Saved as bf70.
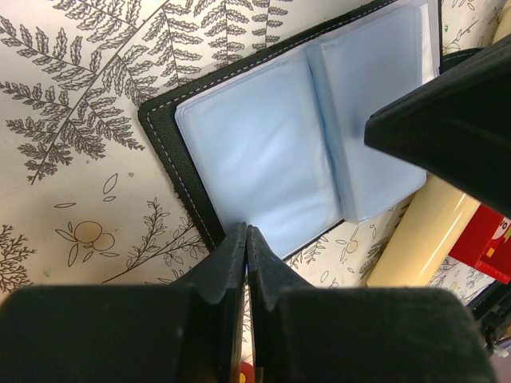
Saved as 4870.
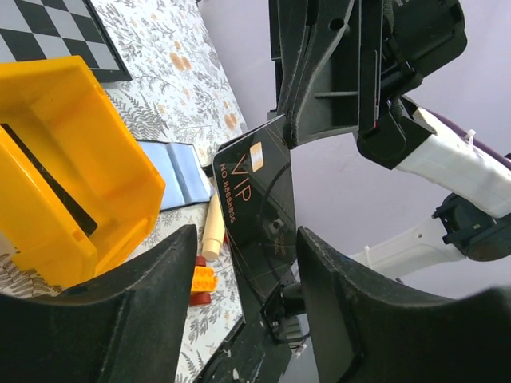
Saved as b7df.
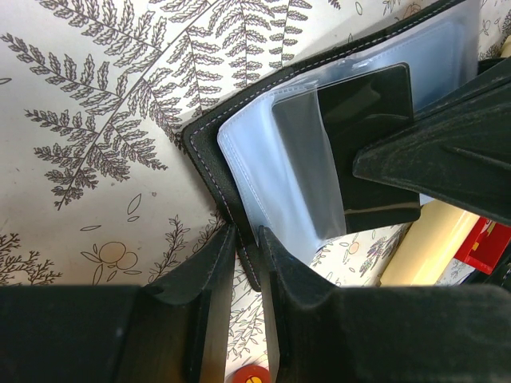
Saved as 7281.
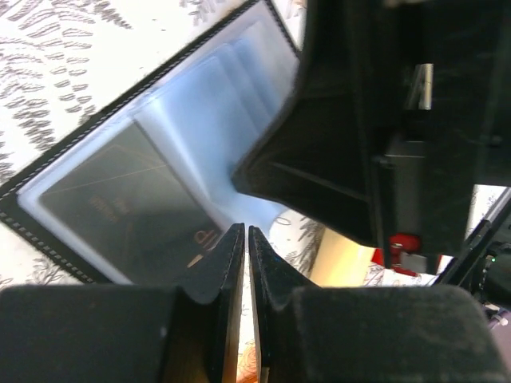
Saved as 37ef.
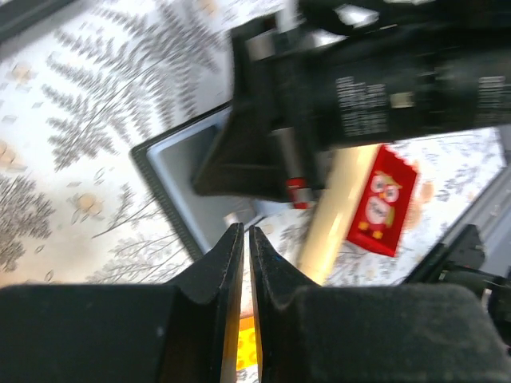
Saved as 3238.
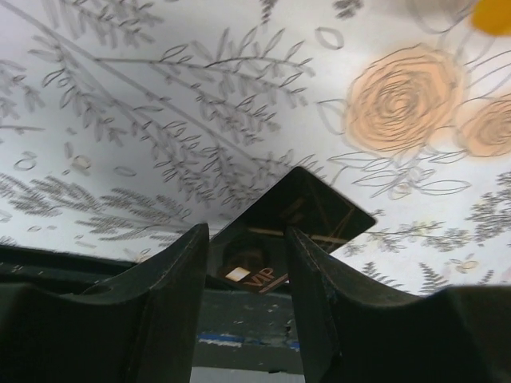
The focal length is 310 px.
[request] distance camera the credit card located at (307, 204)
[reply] 0.139 m
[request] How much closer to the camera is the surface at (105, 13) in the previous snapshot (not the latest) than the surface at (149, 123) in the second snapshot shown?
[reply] 0.252 m
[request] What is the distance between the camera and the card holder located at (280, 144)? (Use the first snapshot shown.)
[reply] 0.140 m
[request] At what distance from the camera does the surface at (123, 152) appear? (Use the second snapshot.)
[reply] 0.302 m
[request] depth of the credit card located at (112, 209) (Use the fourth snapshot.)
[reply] 0.136 m
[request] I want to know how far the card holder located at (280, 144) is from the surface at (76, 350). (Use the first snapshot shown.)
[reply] 0.121 m
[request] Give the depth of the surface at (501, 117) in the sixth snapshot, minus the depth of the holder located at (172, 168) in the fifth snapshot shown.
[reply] -0.119 m
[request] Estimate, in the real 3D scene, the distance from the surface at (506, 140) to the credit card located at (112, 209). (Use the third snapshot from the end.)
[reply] 0.136 m
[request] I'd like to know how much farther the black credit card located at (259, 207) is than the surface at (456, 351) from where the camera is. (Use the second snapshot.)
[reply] 0.093 m
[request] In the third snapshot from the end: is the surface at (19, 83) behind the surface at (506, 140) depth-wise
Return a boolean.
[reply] true
